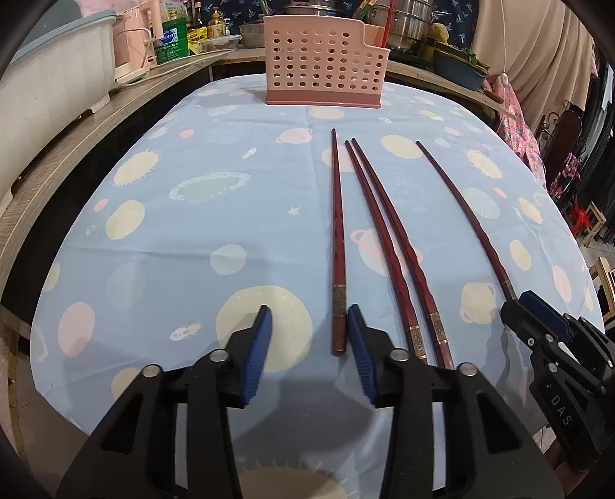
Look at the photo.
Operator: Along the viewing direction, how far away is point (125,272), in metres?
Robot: 0.136 metres
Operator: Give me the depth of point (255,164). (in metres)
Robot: 0.208 metres
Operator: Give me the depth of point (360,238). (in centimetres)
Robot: 16.1 centimetres
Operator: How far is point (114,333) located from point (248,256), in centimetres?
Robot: 10.9 centimetres
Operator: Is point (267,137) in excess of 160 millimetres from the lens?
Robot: Yes
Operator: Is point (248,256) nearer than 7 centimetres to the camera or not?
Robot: No
